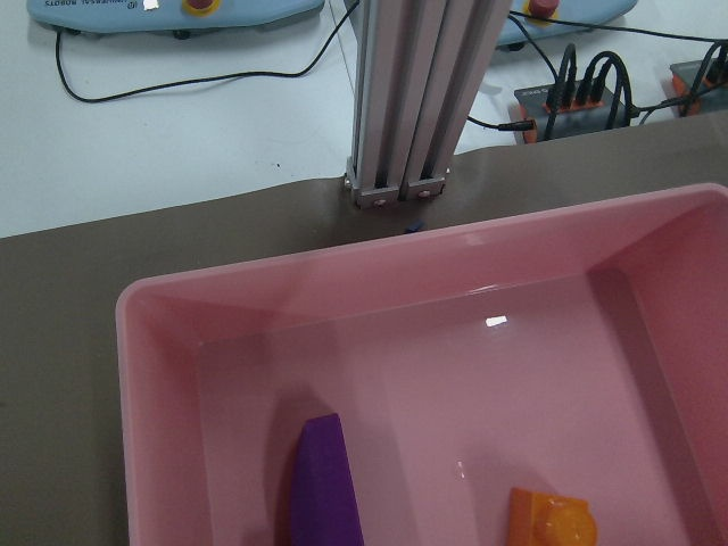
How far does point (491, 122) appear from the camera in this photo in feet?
1.754

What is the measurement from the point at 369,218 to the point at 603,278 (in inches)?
6.73

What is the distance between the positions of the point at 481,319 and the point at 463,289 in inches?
0.94

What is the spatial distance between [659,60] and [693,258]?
0.370m

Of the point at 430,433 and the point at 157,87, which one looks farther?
the point at 157,87

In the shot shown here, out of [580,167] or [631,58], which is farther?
[631,58]

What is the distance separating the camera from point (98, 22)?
20.88 inches

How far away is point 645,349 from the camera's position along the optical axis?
0.358m

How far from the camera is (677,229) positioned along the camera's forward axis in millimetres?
317

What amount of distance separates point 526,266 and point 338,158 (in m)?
0.248

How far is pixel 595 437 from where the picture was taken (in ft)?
1.107

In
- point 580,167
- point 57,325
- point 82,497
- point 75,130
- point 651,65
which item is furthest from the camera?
point 651,65

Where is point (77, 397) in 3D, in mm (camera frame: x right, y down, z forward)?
(-180, 76, 332)

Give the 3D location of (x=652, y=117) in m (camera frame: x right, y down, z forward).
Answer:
(0.295, -0.162, 0.541)

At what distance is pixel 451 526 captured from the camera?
31.7 centimetres

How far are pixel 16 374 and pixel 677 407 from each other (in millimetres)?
427

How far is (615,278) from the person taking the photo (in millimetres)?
374

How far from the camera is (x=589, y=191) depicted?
39.8 cm

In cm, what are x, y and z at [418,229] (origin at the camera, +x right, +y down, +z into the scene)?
(3.8, -3.4, 37.9)

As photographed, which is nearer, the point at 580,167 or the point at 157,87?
the point at 580,167

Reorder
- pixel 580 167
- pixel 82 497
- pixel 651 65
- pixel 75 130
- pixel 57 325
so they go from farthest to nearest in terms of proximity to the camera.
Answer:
pixel 651 65
pixel 75 130
pixel 580 167
pixel 57 325
pixel 82 497

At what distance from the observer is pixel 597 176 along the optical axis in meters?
0.402

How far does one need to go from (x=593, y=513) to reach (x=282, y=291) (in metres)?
0.232
